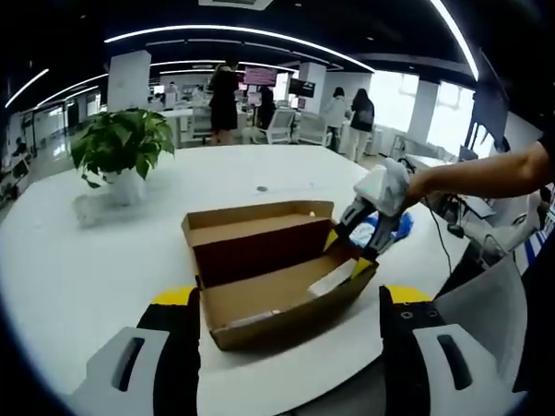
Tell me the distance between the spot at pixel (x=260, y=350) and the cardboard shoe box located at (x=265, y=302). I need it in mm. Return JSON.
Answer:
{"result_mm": 93}
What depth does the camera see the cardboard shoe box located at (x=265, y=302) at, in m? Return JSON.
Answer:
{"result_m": 0.320}
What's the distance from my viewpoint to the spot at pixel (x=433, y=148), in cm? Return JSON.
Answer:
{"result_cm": 334.4}
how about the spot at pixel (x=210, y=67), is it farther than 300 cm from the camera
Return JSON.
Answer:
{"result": true}
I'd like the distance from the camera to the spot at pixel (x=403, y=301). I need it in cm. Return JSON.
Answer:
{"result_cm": 7.6}
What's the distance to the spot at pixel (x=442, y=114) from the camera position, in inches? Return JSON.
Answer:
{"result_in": 120.5}
